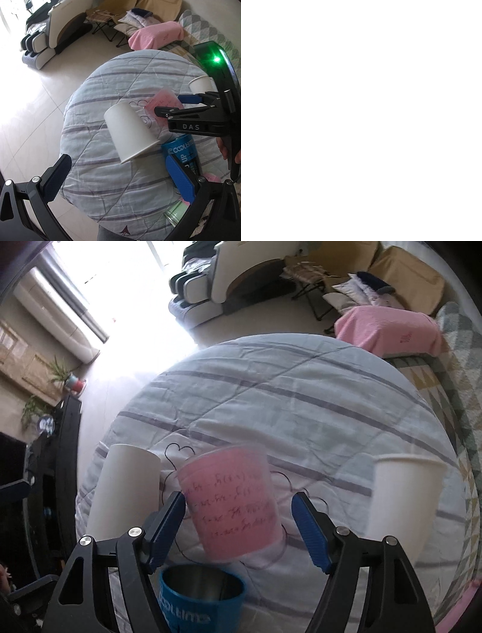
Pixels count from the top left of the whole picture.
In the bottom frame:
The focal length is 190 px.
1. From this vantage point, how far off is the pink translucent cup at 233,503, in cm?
10.5 centimeters
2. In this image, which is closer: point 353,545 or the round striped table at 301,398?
point 353,545
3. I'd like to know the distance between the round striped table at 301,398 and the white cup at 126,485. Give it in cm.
16.9 centimeters
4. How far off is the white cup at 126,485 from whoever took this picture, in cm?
11.9 centimeters
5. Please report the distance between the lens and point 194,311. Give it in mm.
1113 millimeters
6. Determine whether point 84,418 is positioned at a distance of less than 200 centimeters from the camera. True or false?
true
